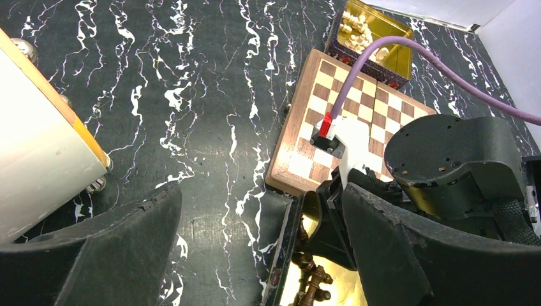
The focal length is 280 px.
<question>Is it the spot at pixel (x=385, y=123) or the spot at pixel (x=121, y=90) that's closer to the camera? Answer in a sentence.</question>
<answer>Of the spot at pixel (x=385, y=123) and the spot at pixel (x=121, y=90), the camera is closer to the spot at pixel (x=121, y=90).</answer>
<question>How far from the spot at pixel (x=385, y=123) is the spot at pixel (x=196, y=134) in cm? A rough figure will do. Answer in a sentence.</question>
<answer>From the spot at pixel (x=196, y=134) to the spot at pixel (x=385, y=123) it is 33 centimeters.</answer>
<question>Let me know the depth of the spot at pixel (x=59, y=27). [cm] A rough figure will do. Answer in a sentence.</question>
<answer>The spot at pixel (x=59, y=27) has a depth from the camera of 41 centimeters.</answer>
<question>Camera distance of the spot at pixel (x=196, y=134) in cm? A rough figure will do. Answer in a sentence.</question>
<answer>The estimated depth of the spot at pixel (x=196, y=134) from the camera is 40 centimeters.</answer>
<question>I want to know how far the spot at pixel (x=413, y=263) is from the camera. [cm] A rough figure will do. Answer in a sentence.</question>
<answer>The depth of the spot at pixel (x=413, y=263) is 8 centimeters.</answer>
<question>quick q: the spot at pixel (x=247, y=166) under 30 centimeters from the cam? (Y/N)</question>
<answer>N</answer>
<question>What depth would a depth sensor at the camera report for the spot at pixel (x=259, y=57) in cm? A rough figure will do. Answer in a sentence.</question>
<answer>The camera depth at the spot at pixel (x=259, y=57) is 50 centimeters.</answer>
